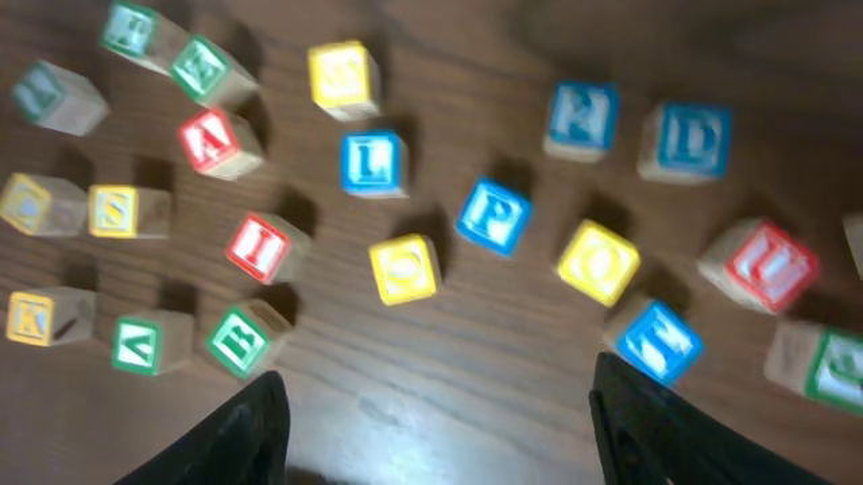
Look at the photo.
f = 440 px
<question>Which side of the light-wood cube seen at (43, 202) is the yellowish cube seen at (600, 260) not on, right or left?</question>
<answer>left</answer>
<question>Imagine arms parked at each side of the frame. Which arm, left or right, would need to stretch more to reach the yellowish cube seen at (600, 260)?</question>
<answer>left</answer>
